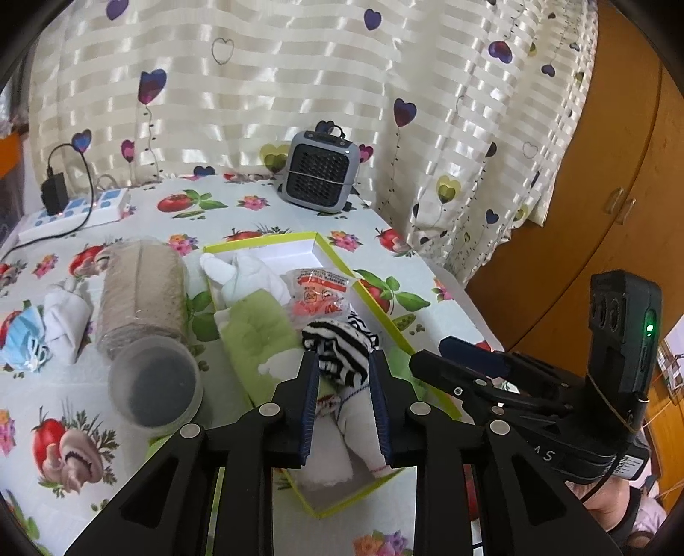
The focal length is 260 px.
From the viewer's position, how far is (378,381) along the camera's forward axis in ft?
0.321

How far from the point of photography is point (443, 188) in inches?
24.06

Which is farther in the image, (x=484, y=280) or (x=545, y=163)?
(x=484, y=280)

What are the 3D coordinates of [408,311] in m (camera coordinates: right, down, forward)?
(0.087, 0.027, 0.330)

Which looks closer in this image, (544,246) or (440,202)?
(440,202)

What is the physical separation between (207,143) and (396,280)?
1.398 ft

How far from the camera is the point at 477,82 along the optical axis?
0.400 metres

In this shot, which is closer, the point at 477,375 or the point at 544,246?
the point at 477,375

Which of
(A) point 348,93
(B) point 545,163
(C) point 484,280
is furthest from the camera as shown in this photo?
(C) point 484,280

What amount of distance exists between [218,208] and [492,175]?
2.564ft

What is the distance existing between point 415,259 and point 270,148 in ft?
1.182

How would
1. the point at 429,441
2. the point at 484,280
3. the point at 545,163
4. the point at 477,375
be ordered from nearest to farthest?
the point at 429,441 < the point at 477,375 < the point at 545,163 < the point at 484,280

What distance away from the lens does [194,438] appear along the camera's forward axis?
0.061 metres

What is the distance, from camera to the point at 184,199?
1.258ft

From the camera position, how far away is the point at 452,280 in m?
0.909

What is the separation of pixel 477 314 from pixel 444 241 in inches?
11.49

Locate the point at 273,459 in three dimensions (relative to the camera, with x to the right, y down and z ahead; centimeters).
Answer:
(-2.0, 5.0, 6.5)

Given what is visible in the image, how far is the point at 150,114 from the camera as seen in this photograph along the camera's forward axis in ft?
0.951

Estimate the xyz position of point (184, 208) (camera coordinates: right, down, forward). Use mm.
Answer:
(-258, -135, 364)

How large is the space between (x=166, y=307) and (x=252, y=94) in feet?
1.361

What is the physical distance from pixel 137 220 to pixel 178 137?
0.581 ft

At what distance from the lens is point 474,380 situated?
0.126 meters

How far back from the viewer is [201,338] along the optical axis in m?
0.225
